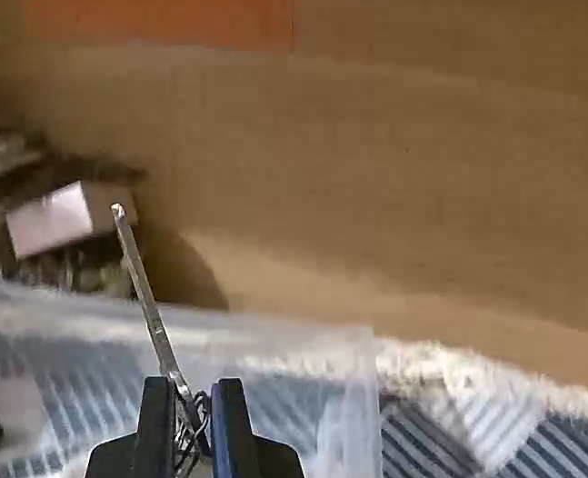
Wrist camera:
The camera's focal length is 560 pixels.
Pick the nearer of the cloth located at (519,477) and pixel (127,103). Use a full sentence. Checking the cloth located at (519,477) against pixel (127,103), the one with less depth is the cloth located at (519,477).
Not the pixel distance, the real one: how far is the cloth located at (519,477) from pixel (502,54)? Use a full sentence. The distance from the cloth located at (519,477) to pixel (502,54) is 25.4 cm.
Tell me which of pixel (498,137) and pixel (159,420) sits nearer to the lens. Use a full sentence. Looking at pixel (498,137) and pixel (159,420), what sits nearer the lens is pixel (159,420).
how far away is pixel (500,446) from the camera in this shot
Tell me briefly. The range from the camera to pixel (500,446) is 32.0 cm.
whats closer to the camera pixel (502,54) or pixel (283,213)
Use a full sentence. Between pixel (502,54) and pixel (283,213), the one more in the foreground is pixel (502,54).
